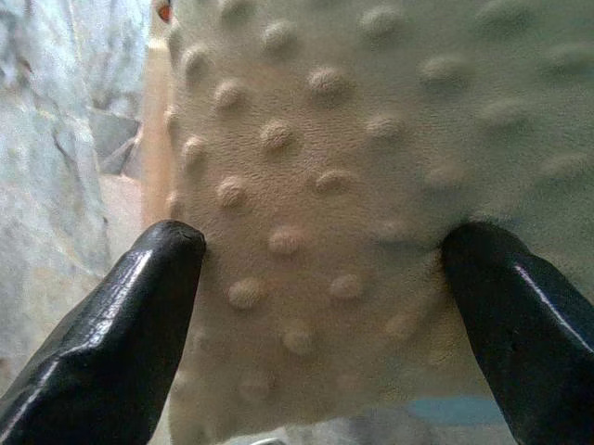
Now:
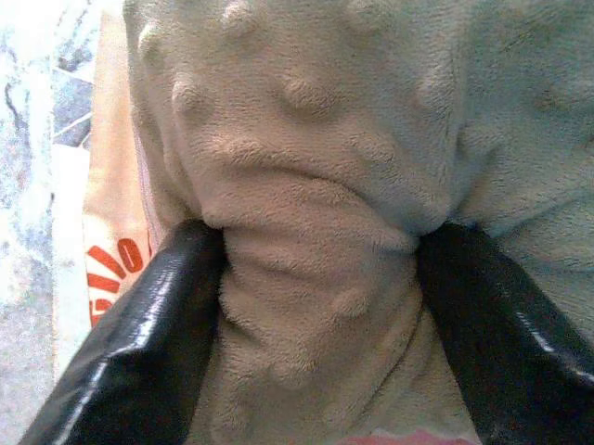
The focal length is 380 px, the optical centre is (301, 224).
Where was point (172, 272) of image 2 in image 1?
on the gripper
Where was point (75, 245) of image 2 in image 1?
hidden
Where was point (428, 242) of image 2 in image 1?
moved
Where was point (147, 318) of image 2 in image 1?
on the gripper
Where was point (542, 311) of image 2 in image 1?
on the gripper
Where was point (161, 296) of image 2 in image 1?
on the gripper
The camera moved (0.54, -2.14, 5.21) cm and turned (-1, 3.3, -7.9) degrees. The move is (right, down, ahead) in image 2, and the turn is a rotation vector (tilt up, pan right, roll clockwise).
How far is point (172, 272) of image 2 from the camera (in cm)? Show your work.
In image 1: it moves with the camera, so can't triangulate
Depth ≈ 7.1 cm
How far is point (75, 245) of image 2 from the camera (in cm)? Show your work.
In image 1: hidden, so can't triangulate
Depth ≈ 46.9 cm
